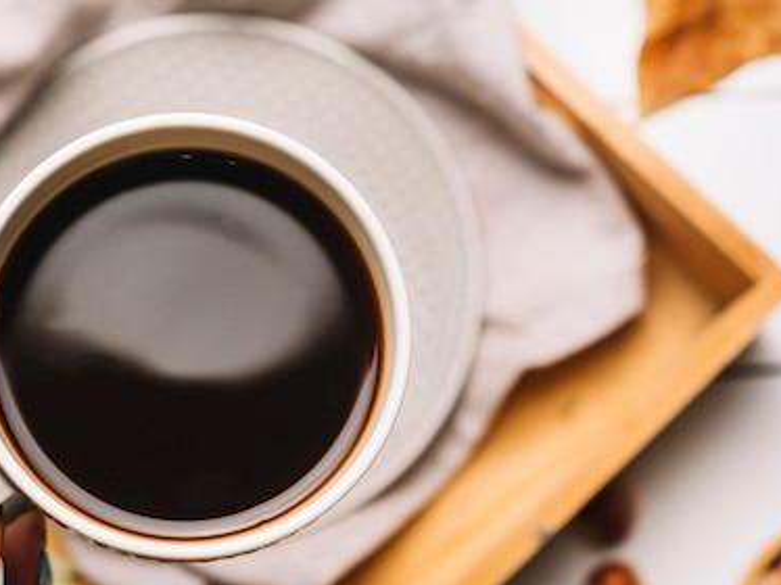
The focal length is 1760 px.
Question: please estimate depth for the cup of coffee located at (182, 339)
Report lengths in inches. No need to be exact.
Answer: 14

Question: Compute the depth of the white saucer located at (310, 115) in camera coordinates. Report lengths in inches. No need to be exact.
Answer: 17

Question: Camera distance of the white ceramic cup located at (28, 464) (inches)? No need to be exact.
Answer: 14

